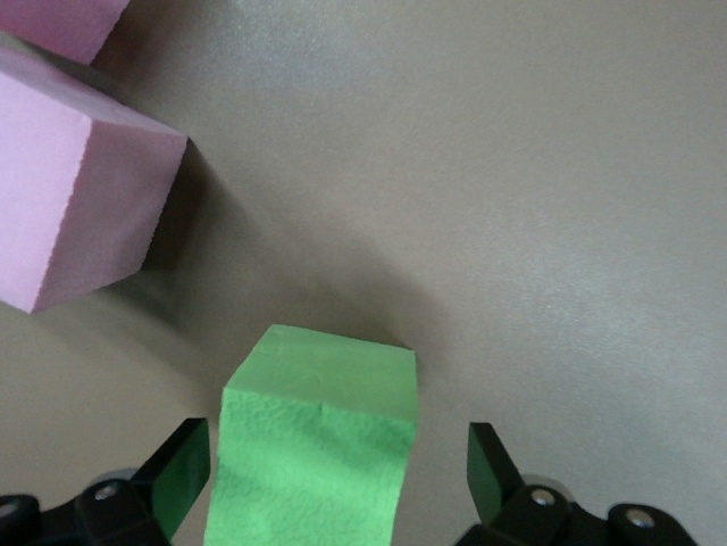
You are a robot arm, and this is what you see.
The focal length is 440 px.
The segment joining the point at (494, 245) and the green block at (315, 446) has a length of 102 millimetres.
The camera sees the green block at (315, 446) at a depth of 127 millimetres.
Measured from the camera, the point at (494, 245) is 175 millimetres away.
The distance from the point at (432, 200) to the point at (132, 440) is 171 millimetres.
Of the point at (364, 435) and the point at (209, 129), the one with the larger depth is the point at (209, 129).
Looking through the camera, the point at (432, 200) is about 172 millimetres away.
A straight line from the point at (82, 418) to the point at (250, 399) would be 124 millimetres long.
